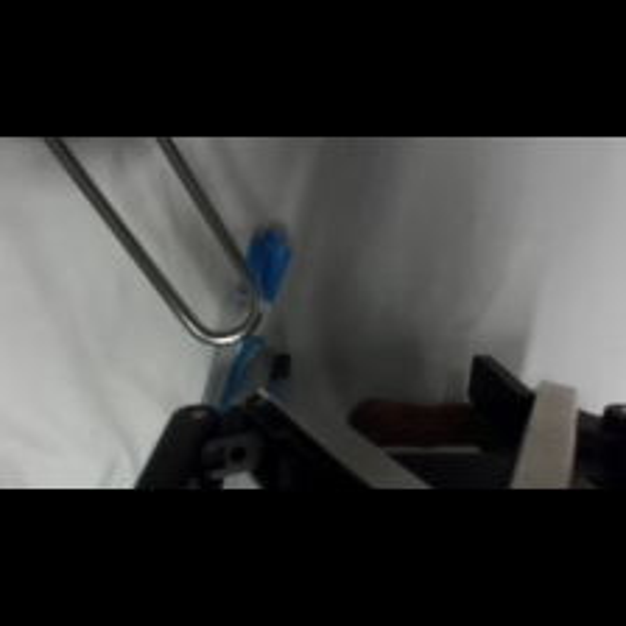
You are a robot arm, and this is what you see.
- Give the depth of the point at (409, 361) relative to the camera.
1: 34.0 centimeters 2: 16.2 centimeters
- 2
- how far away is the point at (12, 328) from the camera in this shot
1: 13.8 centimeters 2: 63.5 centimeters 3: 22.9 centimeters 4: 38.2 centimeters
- 1
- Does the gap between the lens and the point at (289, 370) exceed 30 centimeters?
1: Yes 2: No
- 2
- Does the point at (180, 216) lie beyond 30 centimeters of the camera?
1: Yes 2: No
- 2
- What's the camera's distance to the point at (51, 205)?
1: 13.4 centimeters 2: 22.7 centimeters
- 1
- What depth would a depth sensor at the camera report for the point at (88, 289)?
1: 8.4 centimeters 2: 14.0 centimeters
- 2
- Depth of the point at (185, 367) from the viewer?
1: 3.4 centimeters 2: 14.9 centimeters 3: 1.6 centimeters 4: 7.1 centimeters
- 2
